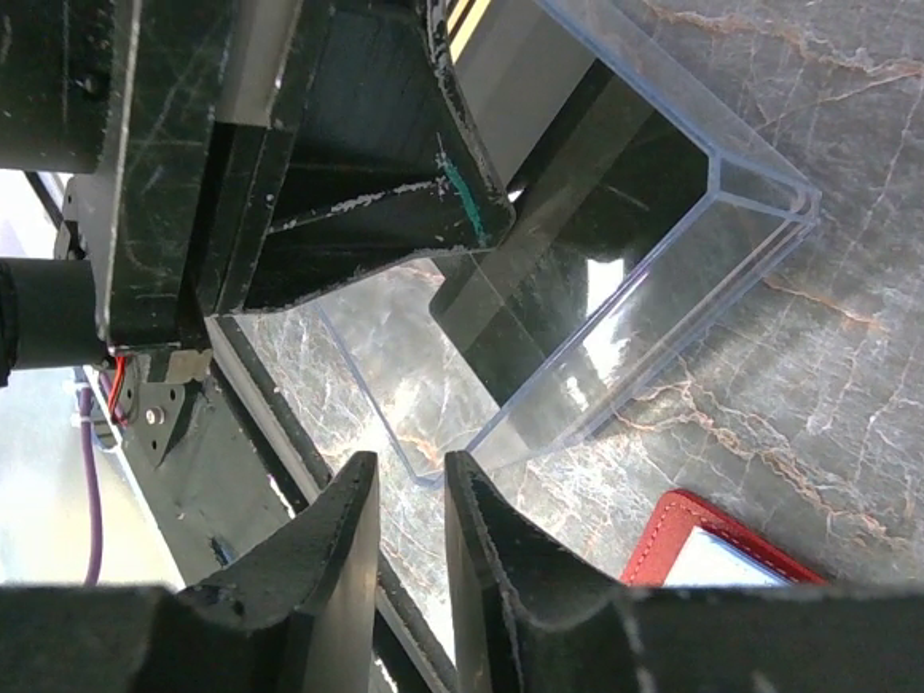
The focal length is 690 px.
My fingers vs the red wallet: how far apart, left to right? Right: 7.1 centimeters
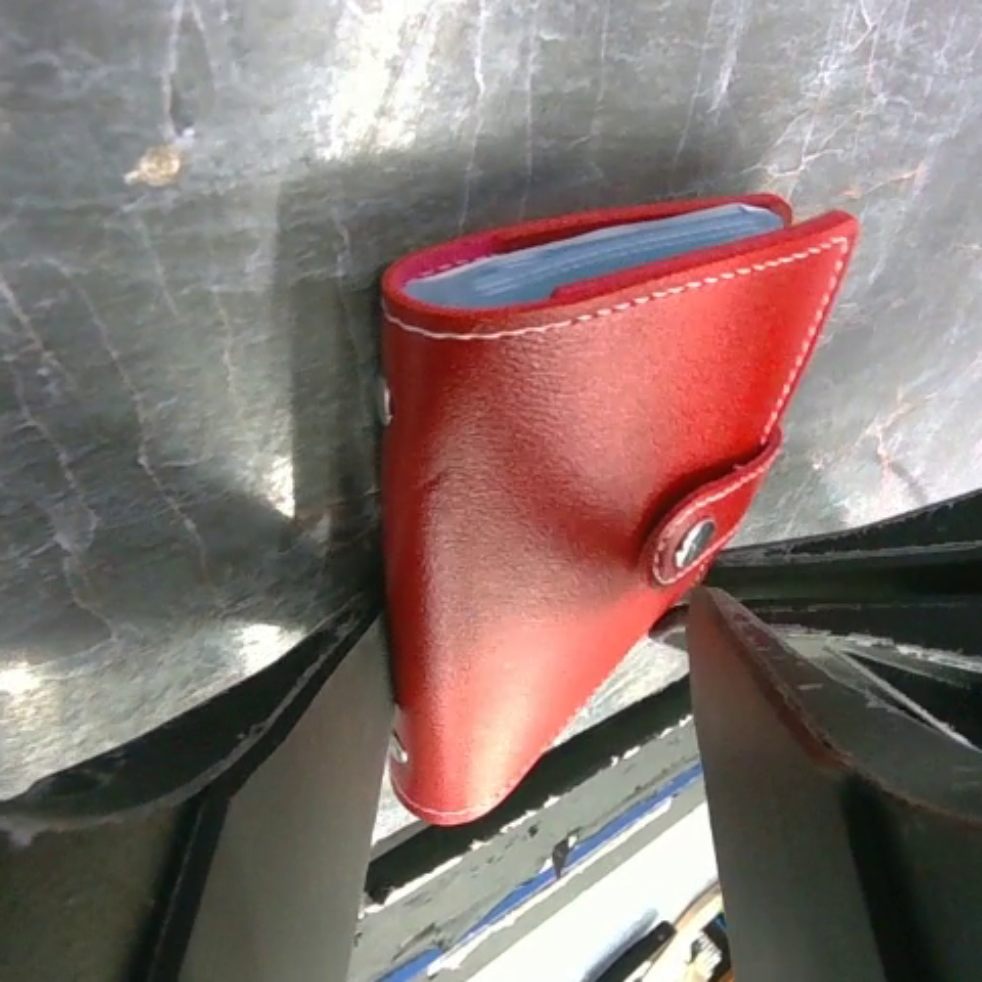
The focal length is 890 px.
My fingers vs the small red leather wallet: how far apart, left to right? Right: 0.8 centimeters
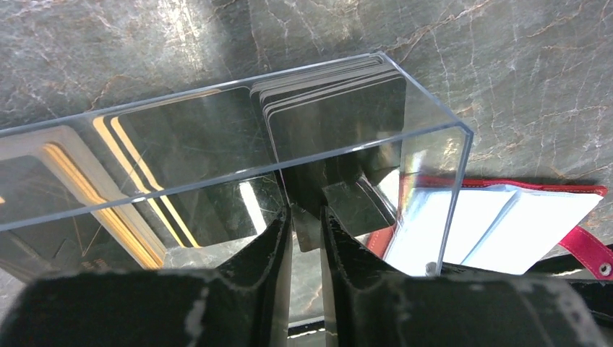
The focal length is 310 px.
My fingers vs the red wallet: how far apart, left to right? Right: 20.7 centimeters
